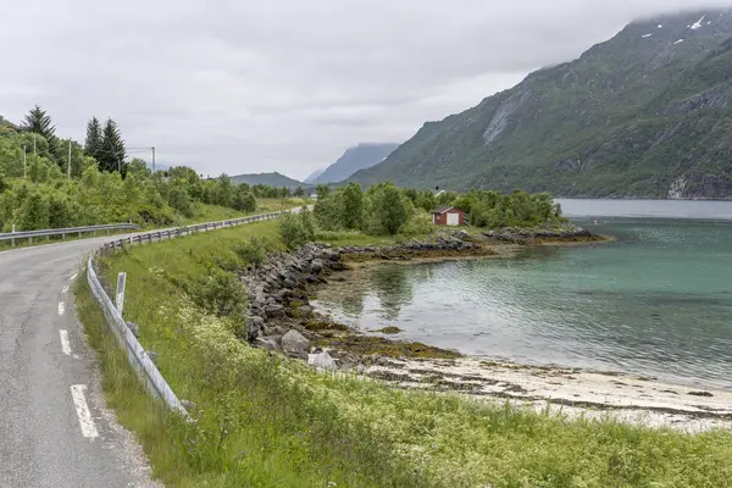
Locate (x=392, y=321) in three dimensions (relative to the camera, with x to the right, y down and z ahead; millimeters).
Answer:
(2056, 6072, 44344)

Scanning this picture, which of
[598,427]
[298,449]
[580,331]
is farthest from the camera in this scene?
[580,331]

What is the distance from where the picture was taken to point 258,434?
9.20 m

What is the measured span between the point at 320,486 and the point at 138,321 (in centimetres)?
1176

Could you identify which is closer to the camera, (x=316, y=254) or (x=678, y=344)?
(x=678, y=344)

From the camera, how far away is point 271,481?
24.2ft

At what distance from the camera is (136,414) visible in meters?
9.30

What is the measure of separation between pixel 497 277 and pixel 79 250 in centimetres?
4907

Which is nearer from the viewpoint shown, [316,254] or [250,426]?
[250,426]

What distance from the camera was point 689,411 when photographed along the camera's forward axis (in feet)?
76.2

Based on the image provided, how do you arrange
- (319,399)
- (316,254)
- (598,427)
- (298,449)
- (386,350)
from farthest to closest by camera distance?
1. (316,254)
2. (386,350)
3. (598,427)
4. (319,399)
5. (298,449)

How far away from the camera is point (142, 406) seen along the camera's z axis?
9477mm

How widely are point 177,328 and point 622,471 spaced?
45.1ft

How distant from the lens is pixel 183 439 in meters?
7.81

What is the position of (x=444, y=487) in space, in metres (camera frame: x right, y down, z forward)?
(1.26, 3.89, 9.05)

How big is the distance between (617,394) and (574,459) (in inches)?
572

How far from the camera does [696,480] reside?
13.1 m

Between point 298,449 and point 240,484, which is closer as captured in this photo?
point 240,484

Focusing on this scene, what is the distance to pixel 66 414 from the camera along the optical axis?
9.66 m

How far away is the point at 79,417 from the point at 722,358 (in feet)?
121

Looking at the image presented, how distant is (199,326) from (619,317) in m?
37.8

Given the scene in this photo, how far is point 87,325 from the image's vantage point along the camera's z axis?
52.3ft

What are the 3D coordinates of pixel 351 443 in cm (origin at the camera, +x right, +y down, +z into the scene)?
(-25, 353, 1002)
